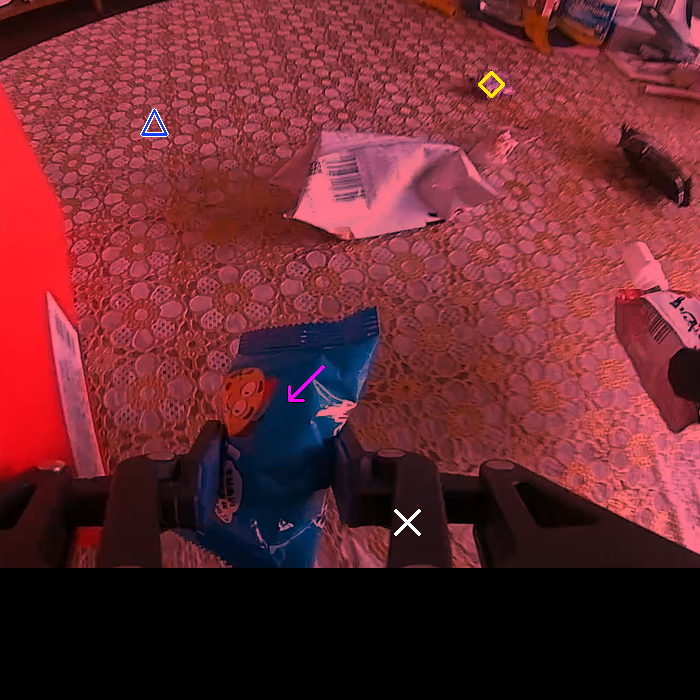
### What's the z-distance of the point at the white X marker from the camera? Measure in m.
It's 0.076 m away.

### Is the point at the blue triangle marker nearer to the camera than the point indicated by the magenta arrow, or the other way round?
The point indicated by the magenta arrow is closest.

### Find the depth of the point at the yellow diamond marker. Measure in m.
That's 0.379 m.

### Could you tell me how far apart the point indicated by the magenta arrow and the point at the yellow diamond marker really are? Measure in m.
Around 0.341 m.

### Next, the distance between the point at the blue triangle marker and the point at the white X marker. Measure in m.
Approximately 0.338 m.

